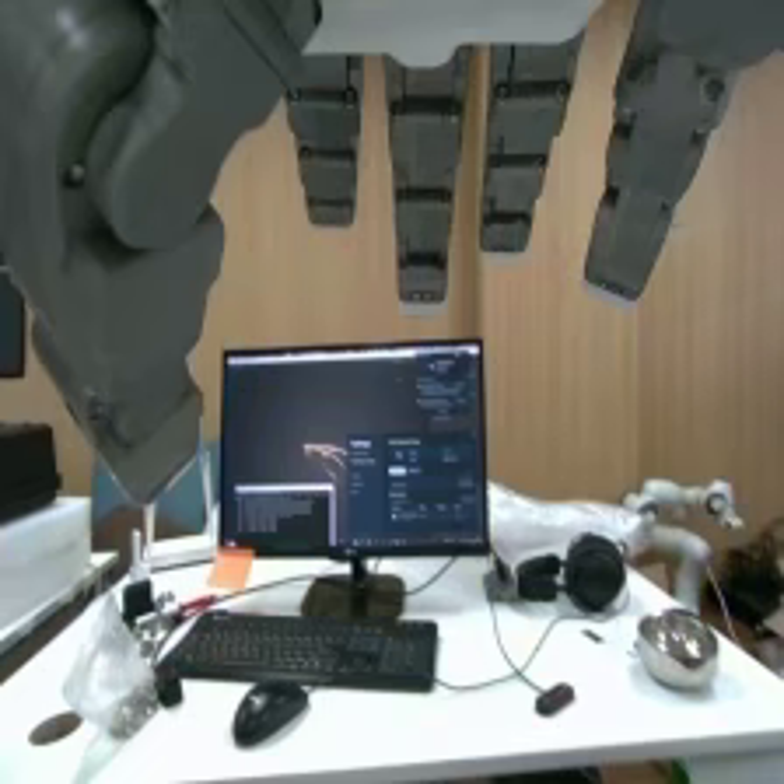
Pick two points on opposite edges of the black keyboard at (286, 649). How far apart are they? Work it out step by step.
Physical size ≈ 44.9 cm
Opposite edges: (177, 644), (436, 657)
Apparent size = sqrt((436 - 177)^2 + (657 - 644)^2) = 259 px
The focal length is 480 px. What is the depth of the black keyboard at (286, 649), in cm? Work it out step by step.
Depth = focal length * physical size / apparent size = 480 * 44.9 / 259 = 83.2 cm
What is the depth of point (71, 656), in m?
0.821
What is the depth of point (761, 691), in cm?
69.9
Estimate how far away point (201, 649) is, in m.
0.812
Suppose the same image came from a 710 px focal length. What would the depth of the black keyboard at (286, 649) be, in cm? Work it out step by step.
Depth = focal length * physical size / apparent size = 710 * 44.9 / 259 = 123.1 cm
